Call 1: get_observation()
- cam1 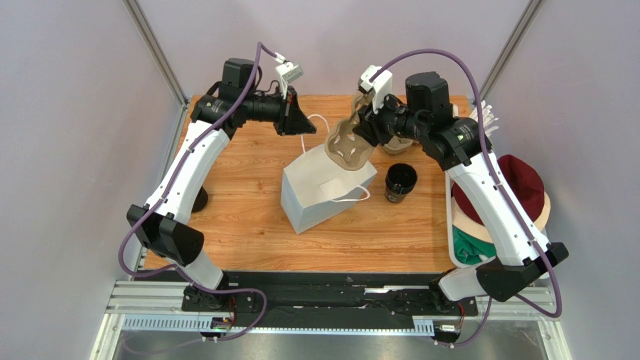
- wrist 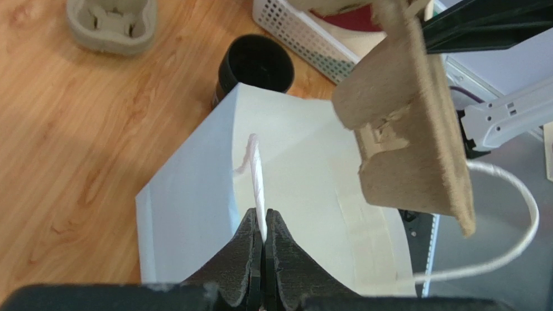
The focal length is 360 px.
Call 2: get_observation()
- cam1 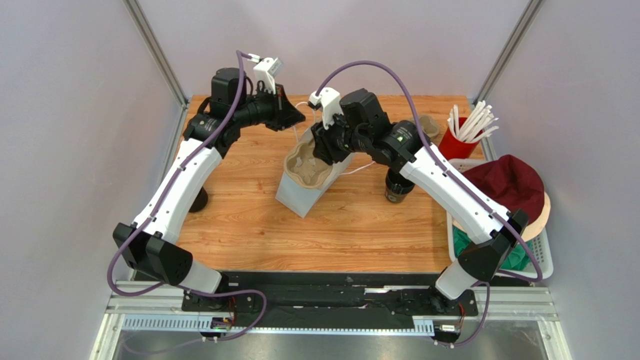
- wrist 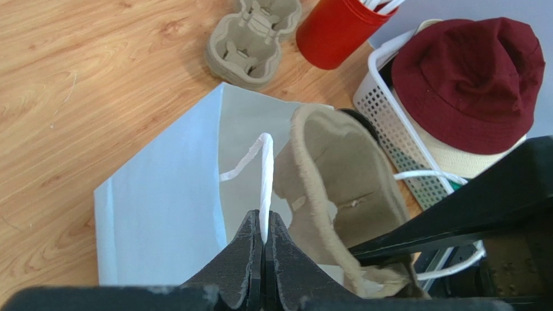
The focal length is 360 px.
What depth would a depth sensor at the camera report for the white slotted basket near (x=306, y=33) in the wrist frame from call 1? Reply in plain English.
The distance between the lens and the white slotted basket near (x=306, y=33) in the wrist frame from call 1 is 58 centimetres.

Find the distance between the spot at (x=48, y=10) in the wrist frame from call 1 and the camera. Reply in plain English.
The camera is separated from the spot at (x=48, y=10) in the wrist frame from call 1 by 49 centimetres.

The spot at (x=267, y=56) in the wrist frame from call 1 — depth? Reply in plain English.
The camera depth at the spot at (x=267, y=56) in the wrist frame from call 1 is 48 centimetres.

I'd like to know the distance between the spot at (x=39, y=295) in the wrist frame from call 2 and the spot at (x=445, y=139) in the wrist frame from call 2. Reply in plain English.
The spot at (x=39, y=295) in the wrist frame from call 2 and the spot at (x=445, y=139) in the wrist frame from call 2 sit about 61 centimetres from each other.

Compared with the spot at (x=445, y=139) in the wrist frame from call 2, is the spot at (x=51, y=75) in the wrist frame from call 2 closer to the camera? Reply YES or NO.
YES.

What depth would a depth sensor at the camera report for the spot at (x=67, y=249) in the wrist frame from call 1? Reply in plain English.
Relative to the camera, the spot at (x=67, y=249) in the wrist frame from call 1 sits at a depth of 41 centimetres.

